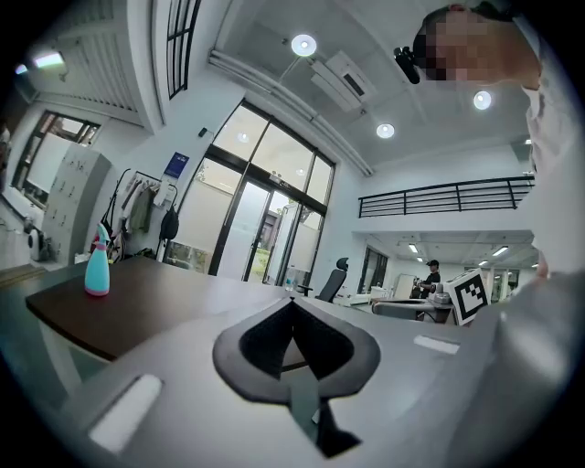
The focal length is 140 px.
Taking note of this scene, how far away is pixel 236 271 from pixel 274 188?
2059 millimetres

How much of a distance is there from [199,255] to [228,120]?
301.3 cm

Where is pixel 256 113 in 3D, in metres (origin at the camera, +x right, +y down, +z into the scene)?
(-0.905, -3.003, 2.849)

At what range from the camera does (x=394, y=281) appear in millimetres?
5835

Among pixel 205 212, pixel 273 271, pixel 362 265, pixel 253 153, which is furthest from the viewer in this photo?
pixel 362 265

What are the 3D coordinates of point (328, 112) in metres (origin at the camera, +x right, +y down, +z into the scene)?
(1.154, -3.735, 3.499)

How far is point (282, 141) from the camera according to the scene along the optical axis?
10.844 ft

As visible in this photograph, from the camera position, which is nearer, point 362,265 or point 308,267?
point 308,267

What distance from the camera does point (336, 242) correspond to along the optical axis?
397.1 centimetres

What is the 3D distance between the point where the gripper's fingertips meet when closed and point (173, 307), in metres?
0.447

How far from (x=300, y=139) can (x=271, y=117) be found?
102.8 cm

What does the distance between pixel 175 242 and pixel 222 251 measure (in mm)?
901

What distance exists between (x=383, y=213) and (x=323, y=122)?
321.6 centimetres

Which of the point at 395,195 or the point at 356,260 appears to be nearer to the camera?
the point at 395,195

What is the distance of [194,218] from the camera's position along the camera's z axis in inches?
89.54

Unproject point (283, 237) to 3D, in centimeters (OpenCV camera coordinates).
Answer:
(-20.7, 15.1, 351.1)

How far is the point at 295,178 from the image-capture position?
3539 mm

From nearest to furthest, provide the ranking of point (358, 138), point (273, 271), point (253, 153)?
point (253, 153) < point (273, 271) < point (358, 138)

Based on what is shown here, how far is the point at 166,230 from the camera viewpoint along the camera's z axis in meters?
1.556

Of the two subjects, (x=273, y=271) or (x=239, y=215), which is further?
(x=273, y=271)

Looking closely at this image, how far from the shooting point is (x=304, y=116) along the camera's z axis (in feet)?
10.222

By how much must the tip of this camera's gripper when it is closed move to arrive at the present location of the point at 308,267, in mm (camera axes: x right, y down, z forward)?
(452, 952, 3646)

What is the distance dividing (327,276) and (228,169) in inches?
144.93

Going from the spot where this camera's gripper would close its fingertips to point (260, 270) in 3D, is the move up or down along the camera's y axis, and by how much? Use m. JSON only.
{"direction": "down", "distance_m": 0.883}

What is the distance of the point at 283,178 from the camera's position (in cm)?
333.1

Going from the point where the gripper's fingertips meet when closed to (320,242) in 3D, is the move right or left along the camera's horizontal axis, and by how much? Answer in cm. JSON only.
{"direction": "right", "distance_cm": 81.0}

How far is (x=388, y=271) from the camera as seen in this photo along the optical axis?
5.820 m
